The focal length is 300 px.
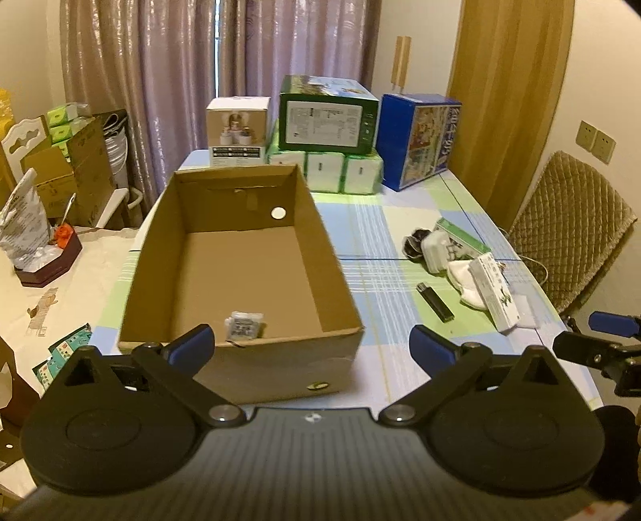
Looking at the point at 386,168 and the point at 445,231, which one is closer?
the point at 445,231

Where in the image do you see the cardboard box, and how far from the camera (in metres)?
(244, 277), 0.459 metres

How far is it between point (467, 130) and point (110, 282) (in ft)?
4.011

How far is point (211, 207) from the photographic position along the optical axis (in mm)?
504

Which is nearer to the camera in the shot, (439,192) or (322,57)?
(439,192)

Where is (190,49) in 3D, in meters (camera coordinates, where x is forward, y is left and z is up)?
(1.193, 0.635, 1.071)

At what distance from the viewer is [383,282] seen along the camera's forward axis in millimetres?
481

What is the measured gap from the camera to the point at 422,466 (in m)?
0.043

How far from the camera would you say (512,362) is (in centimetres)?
7.7

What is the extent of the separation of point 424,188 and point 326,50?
1.105 m

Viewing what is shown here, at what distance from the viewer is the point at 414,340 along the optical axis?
0.408 feet

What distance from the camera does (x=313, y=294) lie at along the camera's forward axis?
1.427ft

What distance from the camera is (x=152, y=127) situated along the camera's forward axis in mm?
1440

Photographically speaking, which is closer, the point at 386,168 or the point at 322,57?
the point at 386,168

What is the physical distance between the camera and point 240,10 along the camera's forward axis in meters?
1.087

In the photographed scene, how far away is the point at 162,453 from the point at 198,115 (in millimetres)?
1745

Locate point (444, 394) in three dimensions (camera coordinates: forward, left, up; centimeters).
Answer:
(6.4, -3.4, -3.6)

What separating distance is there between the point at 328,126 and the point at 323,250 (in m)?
0.341
